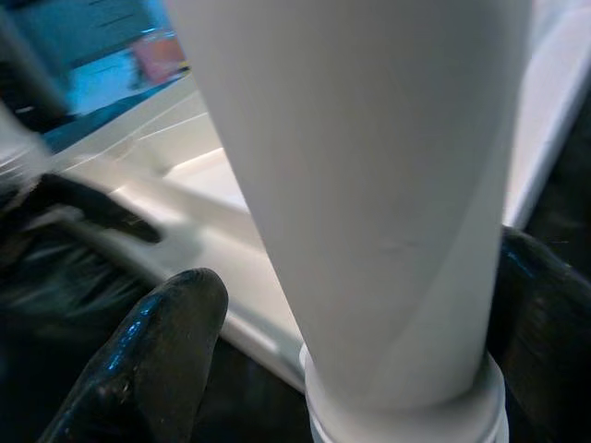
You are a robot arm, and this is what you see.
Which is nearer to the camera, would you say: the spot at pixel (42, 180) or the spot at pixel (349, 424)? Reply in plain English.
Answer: When the spot at pixel (42, 180) and the spot at pixel (349, 424) are compared by distance to the camera, the closer is the spot at pixel (349, 424).
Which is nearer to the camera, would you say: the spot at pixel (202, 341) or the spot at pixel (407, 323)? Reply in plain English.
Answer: When the spot at pixel (202, 341) and the spot at pixel (407, 323) are compared by distance to the camera, the closer is the spot at pixel (407, 323).
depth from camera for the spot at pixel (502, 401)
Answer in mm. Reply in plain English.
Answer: The depth of the spot at pixel (502, 401) is 76 millimeters.
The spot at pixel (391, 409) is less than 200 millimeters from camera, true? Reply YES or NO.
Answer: YES
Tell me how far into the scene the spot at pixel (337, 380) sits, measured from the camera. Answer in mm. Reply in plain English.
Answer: The camera sees the spot at pixel (337, 380) at a depth of 72 millimeters.
